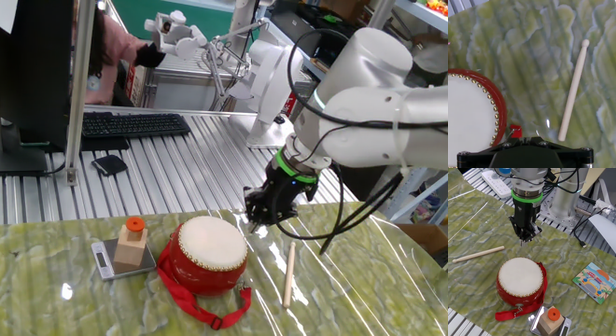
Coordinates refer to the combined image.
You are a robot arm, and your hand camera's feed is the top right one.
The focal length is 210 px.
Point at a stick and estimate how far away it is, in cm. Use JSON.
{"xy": [573, 90], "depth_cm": 45.6}
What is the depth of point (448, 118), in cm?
35.6
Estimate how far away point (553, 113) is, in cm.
47.1
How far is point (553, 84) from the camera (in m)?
0.47
